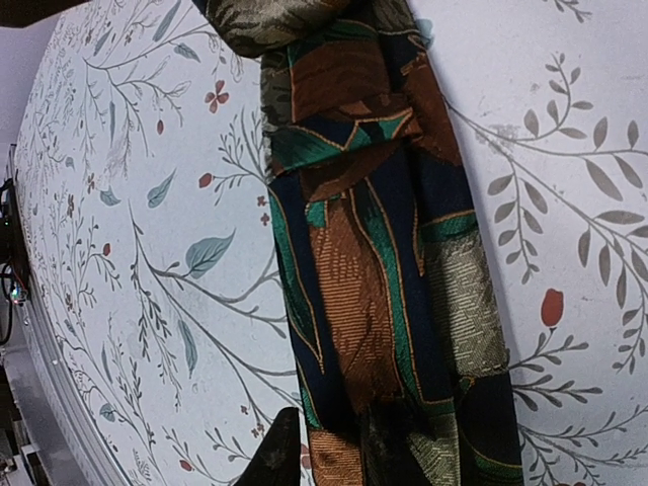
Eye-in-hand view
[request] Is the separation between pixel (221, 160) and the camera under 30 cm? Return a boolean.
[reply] true
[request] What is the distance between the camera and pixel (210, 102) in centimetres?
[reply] 13.4
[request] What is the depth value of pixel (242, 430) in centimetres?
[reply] 12.6
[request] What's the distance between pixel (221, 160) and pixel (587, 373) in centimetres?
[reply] 14.2
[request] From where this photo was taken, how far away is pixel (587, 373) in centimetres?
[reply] 6.8
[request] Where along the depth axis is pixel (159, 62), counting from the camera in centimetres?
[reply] 15.7
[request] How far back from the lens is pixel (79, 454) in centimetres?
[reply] 25.3
